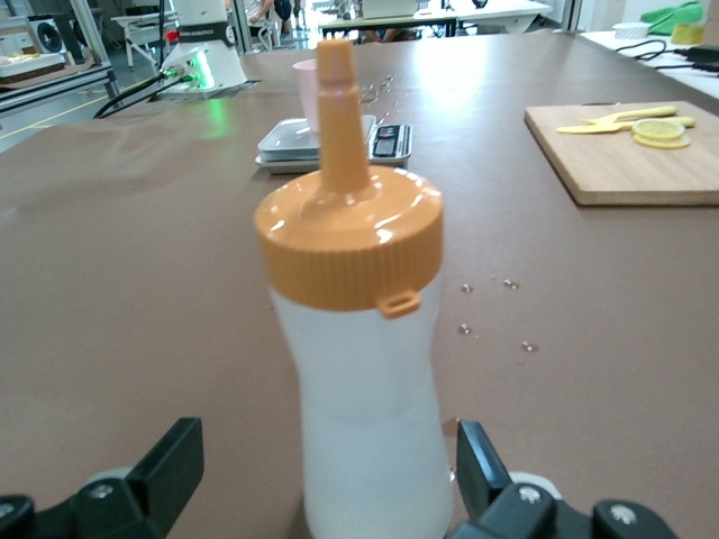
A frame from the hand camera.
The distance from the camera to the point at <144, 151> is 27.8 inches.
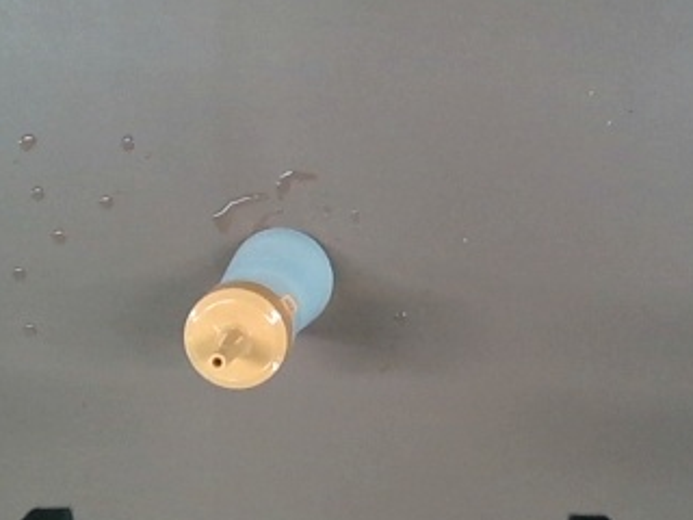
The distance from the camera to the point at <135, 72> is 22.4 inches.
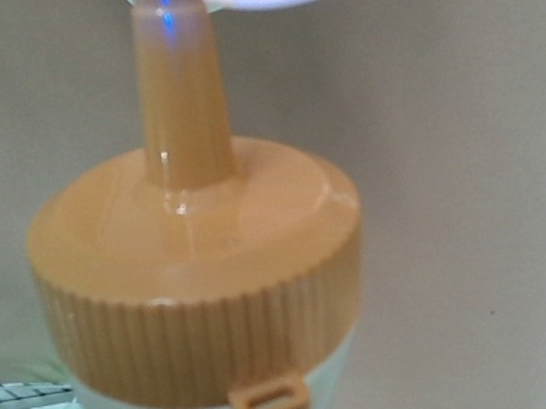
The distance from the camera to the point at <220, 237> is 3.3 inches.
